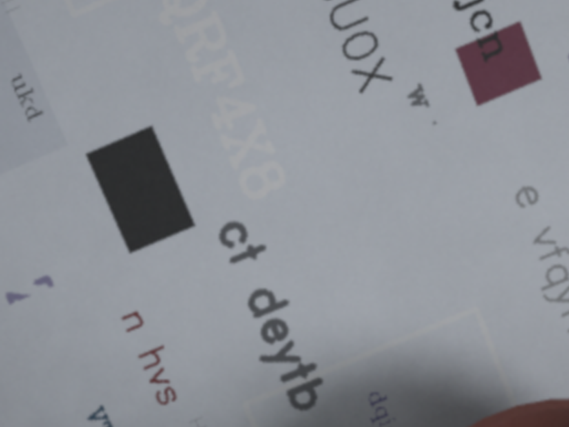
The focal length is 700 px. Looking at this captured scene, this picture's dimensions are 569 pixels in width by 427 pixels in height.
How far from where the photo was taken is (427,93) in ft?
0.77

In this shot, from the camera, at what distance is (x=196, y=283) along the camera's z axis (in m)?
0.24

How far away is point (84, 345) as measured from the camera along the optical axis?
9.33 inches

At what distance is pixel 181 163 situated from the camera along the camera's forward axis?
0.770 ft

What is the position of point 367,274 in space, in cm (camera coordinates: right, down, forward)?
(2.8, 2.1, 23.7)

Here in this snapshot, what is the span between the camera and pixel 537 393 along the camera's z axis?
240 mm

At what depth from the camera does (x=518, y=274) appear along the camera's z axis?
238 millimetres

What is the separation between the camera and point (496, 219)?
23.7cm

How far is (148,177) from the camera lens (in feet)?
0.77

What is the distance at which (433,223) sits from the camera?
0.24m

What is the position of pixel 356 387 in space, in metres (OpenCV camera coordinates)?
(0.025, 0.060, 0.239)
